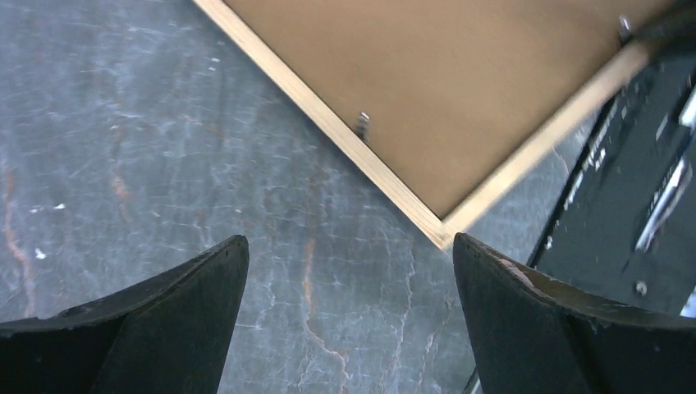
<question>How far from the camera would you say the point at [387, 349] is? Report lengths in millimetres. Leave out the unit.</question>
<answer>294</answer>
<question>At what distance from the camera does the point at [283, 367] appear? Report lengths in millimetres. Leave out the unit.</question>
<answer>301</answer>
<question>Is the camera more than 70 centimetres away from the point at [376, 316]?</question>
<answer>No</answer>
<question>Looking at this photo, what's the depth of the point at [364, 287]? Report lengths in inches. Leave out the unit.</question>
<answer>11</answer>
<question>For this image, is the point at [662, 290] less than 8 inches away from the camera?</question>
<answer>No</answer>
